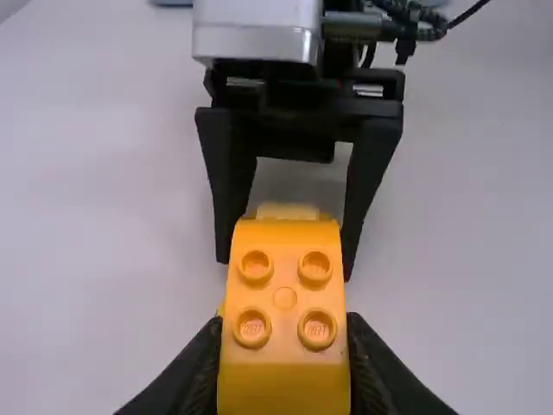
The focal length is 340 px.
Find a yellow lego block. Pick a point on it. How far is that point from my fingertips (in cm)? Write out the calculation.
Where the fingertips would meet: at (285, 333), depth ≈ 9.5 cm
Yellow lego block: at (285, 362), depth ≈ 8.0 cm
Ahead = object depth - fingertip depth = 8.0 - 9.5 = -1.5 cm
Right of the fingertips ≈ 0.0 cm
Down from the fingertips ≈ 0.2 cm
Total distance = sqrt(ahead^2 + right^2 + down^2) = sqrt((-1.5)^2 + 0.0^2 + 0.2^2) = 1.5 cm
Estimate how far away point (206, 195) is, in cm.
23.7
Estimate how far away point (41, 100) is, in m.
0.314
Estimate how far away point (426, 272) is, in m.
0.196
